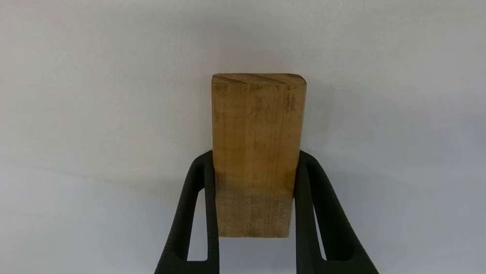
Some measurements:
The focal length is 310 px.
Prompt: Test: the tan plank @ (258, 99) width greater than 1 centimetre?
Options: No | Yes
Response: Yes

Prompt: Depth to the tan plank @ (258, 99), please.
Options: 5.8 centimetres | 11.3 centimetres
Response: 11.3 centimetres

Prompt: Figure out the length of the tan plank @ (258, 99).
Options: 14.8 centimetres | 7.0 centimetres | 31.5 centimetres | 3.3 centimetres
Response: 7.0 centimetres

